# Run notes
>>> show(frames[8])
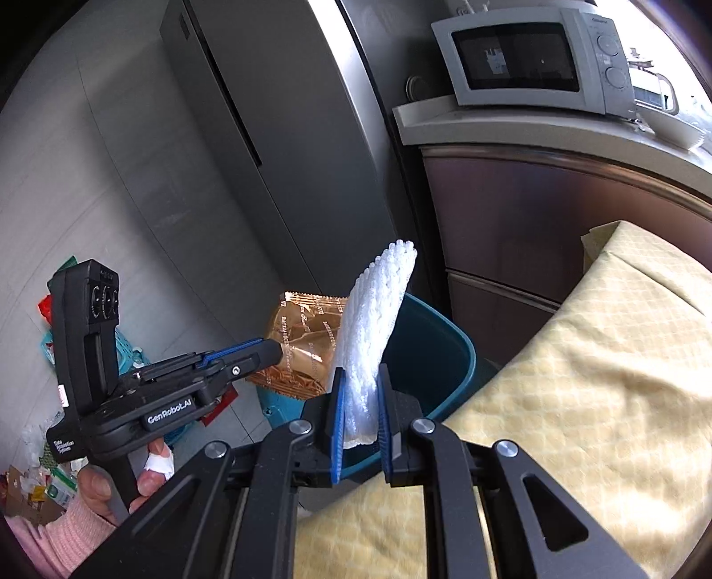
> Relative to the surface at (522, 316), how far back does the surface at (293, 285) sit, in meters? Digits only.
0.759
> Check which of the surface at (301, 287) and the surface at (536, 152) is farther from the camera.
surface at (301, 287)
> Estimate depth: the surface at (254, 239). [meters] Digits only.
1.275
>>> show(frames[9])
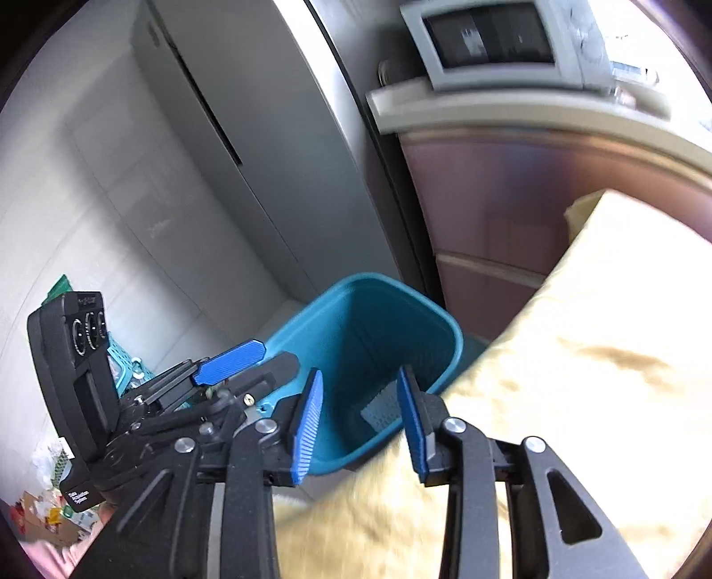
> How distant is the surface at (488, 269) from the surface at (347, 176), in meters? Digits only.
0.380
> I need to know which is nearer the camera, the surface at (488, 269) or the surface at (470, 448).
surface at (470, 448)
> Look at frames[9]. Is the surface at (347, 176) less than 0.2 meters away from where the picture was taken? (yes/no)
No
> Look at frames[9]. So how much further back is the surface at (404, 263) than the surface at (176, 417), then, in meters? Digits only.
0.570
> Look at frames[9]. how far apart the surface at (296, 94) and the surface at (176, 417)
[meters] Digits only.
0.558
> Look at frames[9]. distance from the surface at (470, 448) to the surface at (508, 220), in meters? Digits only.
0.512
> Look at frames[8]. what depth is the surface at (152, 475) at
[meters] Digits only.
0.113
